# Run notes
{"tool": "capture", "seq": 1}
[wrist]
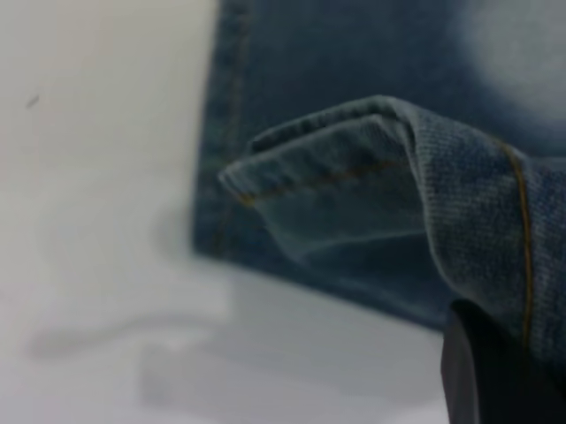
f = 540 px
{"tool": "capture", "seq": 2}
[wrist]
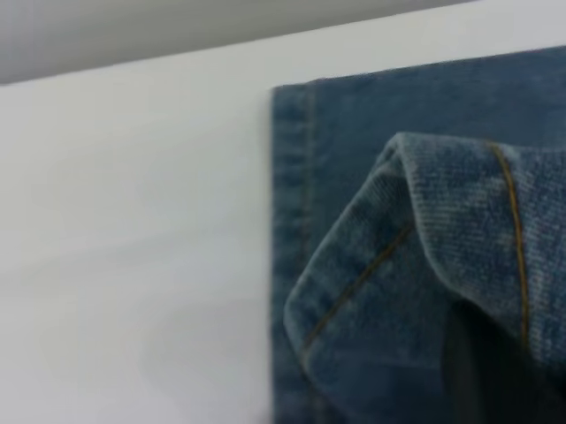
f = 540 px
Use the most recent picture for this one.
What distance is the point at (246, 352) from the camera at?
The point at (246, 352) sits about 17.1 cm away.

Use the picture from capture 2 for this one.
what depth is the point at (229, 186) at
It's roughly 20.6 cm from the lens.

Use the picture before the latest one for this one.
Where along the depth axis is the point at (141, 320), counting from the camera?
Close to 23.2 cm.

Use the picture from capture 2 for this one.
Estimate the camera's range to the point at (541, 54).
Close to 21.2 cm.

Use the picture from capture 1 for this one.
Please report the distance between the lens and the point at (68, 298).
23.0 cm, roughly.

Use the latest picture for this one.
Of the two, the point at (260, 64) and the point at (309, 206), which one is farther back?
That would be the point at (260, 64).

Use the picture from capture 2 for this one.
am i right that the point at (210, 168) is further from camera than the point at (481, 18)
no

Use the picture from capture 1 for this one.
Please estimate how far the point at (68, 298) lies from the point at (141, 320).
About 3.2 cm apart.

